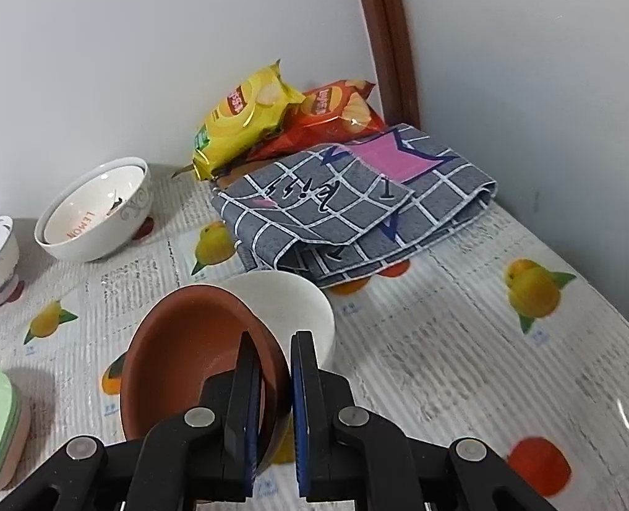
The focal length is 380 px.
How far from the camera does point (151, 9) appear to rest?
1.447ft

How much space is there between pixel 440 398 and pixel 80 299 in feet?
1.388

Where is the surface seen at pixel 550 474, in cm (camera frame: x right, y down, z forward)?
(17.4, 15.6, 20.1)

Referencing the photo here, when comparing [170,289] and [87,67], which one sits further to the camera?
[87,67]

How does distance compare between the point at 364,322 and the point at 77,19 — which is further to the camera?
the point at 77,19

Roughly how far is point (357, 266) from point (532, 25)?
36.0cm

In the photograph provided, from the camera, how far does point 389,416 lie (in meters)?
0.266

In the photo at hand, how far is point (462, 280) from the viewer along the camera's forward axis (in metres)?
0.338

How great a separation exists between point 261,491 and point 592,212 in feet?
1.574

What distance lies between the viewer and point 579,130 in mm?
359

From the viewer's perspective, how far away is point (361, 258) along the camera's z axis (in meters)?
0.354

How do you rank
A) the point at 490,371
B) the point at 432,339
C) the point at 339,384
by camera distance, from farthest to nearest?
the point at 432,339, the point at 490,371, the point at 339,384

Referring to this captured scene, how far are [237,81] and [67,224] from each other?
0.358 m

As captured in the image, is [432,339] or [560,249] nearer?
[432,339]

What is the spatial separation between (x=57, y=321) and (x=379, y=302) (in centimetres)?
38.6

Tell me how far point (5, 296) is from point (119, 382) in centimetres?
32.4

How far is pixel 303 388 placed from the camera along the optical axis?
8.5cm

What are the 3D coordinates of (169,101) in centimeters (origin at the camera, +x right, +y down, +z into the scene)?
(-22.6, -24.6, 54.0)

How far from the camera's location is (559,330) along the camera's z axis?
0.277 m

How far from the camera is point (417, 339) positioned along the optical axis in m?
0.307

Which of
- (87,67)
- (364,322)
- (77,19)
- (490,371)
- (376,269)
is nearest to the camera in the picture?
(490,371)

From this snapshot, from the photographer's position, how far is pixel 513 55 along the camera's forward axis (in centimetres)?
39.6

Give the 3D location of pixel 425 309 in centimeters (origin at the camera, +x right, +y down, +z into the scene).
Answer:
(9.8, 4.8, 32.6)
